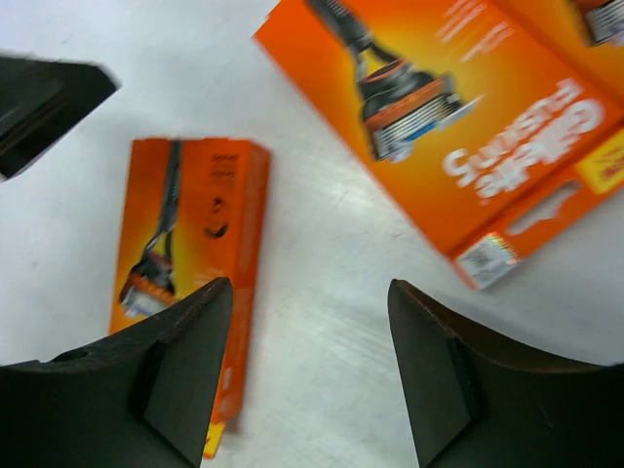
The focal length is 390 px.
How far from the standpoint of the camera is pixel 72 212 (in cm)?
32.8

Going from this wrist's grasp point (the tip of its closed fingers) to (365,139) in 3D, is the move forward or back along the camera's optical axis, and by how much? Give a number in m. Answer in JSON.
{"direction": "forward", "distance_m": 0.055}

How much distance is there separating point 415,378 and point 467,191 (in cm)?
10.6

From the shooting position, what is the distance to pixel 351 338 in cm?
22.7

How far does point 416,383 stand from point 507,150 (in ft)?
0.404

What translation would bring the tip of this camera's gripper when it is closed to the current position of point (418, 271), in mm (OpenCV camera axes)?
(63, 3, 65)

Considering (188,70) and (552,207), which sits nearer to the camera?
(552,207)

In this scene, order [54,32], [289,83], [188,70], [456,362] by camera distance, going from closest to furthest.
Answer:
[456,362] → [289,83] → [188,70] → [54,32]

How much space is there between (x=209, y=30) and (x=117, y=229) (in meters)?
0.169

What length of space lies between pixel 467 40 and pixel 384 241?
11.1 cm

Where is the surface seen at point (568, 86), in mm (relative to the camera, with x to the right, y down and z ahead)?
(115, -65, 169)

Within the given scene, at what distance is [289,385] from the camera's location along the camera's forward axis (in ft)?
0.789

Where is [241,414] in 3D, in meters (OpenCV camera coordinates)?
(-0.046, 0.121, 0.253)

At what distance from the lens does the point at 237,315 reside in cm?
23.9

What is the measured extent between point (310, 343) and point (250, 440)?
0.260 feet

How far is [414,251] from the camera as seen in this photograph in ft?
0.706

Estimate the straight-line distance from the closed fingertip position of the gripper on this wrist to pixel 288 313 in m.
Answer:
0.100

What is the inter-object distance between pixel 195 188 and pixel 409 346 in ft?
0.582

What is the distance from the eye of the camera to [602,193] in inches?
6.53

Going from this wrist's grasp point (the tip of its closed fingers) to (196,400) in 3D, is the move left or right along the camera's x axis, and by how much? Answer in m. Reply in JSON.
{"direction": "left", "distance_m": 0.029}

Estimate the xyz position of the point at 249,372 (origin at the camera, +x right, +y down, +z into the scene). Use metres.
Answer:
(-0.040, 0.092, 0.252)

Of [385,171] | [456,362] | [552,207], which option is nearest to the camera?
[456,362]

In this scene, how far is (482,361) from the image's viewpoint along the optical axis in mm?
67

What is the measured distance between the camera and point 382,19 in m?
0.203

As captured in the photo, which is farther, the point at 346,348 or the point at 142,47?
the point at 142,47

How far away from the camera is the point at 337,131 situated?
21.1 cm
